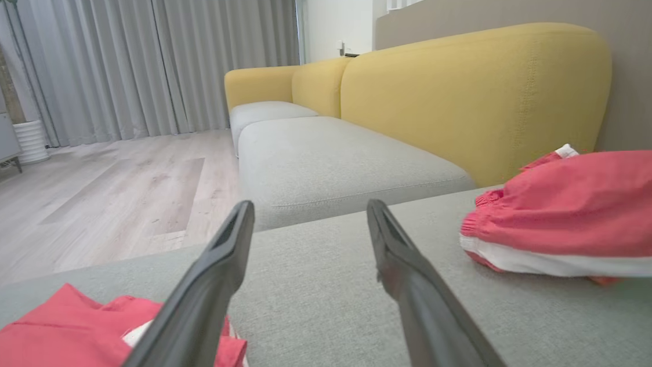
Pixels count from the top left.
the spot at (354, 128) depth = 1.20 m.
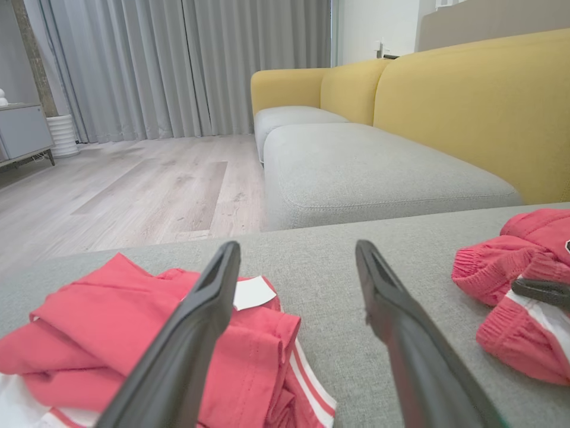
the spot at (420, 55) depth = 1.21 m.
